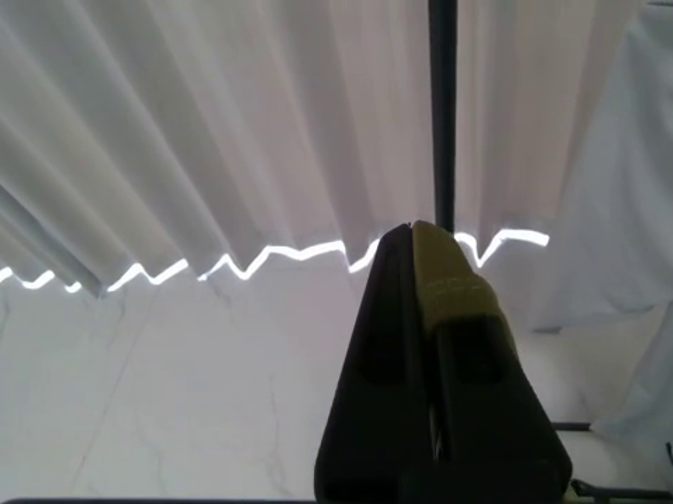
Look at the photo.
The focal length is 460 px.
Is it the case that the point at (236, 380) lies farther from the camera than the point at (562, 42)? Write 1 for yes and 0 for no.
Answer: 1
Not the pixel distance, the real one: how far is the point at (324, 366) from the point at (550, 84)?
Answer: Roughly 927 millimetres.
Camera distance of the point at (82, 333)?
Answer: The point at (82, 333) sits about 1548 millimetres away.
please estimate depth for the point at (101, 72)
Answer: Roughly 1082 millimetres.
